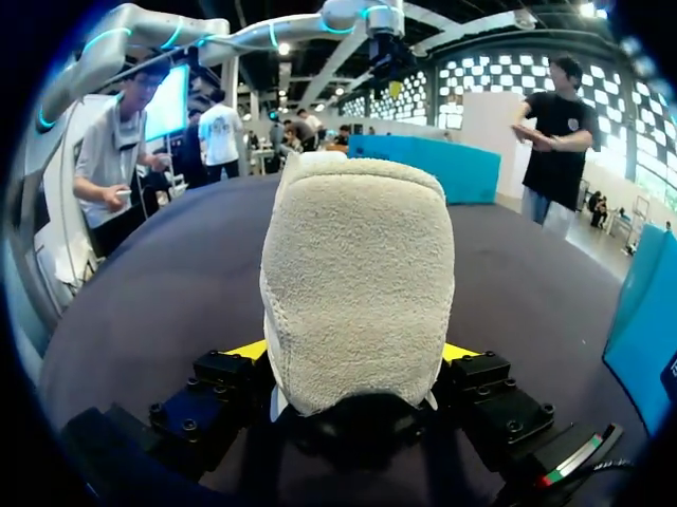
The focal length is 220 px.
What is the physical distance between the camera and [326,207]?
67 mm

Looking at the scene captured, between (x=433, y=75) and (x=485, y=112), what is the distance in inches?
78.04

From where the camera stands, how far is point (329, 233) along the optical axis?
0.218ft

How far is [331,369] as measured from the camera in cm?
6.3

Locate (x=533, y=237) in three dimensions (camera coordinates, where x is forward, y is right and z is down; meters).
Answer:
(0.333, 0.357, -0.044)

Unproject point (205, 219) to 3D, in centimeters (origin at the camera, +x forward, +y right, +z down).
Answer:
(37.5, -29.8, -8.2)

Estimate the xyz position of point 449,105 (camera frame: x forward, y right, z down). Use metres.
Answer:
(4.476, 2.550, -4.113)

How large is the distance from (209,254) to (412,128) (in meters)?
6.542

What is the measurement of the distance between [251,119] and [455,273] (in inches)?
257.89

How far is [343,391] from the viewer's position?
0.061m

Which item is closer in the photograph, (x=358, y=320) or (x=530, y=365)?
(x=358, y=320)

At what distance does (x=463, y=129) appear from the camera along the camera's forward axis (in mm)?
4437

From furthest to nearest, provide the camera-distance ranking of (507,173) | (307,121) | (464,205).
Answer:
1. (507,173)
2. (307,121)
3. (464,205)

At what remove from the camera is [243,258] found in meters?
0.246

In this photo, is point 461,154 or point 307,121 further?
point 307,121

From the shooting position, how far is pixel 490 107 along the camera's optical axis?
3.571 m

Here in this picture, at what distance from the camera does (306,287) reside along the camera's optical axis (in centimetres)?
6.6

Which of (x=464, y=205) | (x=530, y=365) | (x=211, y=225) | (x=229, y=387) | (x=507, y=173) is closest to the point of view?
(x=229, y=387)

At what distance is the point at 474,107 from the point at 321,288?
20.215ft

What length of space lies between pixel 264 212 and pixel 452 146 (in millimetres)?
396

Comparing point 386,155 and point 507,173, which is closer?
point 386,155

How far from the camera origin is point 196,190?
673 millimetres

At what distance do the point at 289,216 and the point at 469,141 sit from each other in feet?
19.787
